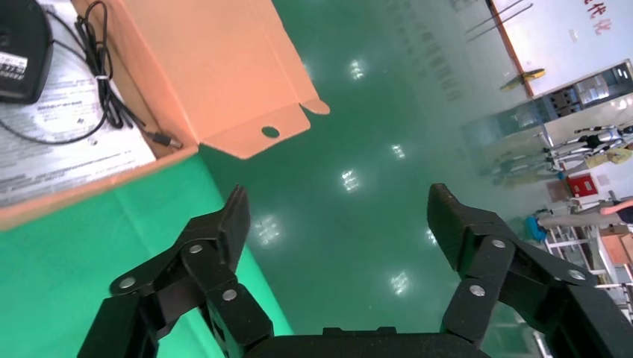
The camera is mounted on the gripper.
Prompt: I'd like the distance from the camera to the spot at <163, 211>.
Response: 14.0 inches.

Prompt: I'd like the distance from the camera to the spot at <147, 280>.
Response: 3.7 inches.

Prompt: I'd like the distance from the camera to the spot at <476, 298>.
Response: 3.2 inches.

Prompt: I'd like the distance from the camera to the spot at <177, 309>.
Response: 4.0 inches.

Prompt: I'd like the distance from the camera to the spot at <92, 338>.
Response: 2.9 inches.

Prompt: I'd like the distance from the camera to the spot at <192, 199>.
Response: 15.1 inches.

